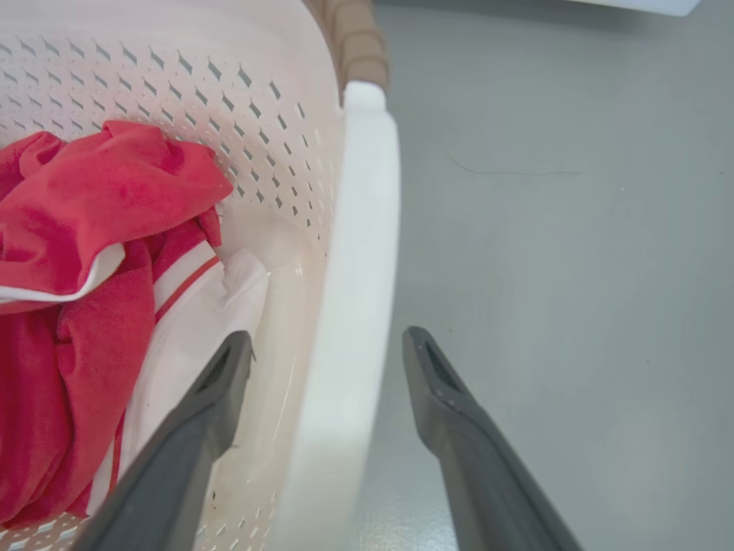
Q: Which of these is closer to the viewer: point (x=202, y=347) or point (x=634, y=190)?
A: Point (x=202, y=347).
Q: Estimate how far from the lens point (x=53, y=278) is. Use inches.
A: 4.5 inches.
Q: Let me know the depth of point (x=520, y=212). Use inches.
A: 8.8 inches.
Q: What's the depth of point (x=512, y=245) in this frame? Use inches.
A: 8.7 inches.
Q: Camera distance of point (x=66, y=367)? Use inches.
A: 5.0 inches.
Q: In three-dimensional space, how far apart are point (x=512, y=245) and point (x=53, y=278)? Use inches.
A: 8.5 inches.
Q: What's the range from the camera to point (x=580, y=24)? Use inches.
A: 9.3 inches.
